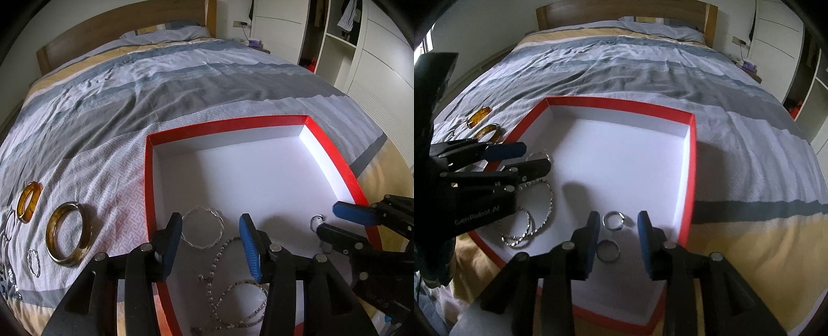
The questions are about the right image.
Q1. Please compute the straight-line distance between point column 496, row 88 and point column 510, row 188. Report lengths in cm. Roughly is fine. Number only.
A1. 54

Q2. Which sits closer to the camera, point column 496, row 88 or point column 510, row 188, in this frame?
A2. point column 510, row 188

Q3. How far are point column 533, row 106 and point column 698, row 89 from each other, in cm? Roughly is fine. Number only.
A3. 33

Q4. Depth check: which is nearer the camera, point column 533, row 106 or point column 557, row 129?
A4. point column 557, row 129

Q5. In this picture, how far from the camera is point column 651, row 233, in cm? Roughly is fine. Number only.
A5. 9

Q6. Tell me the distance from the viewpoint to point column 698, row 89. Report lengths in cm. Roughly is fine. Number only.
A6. 27

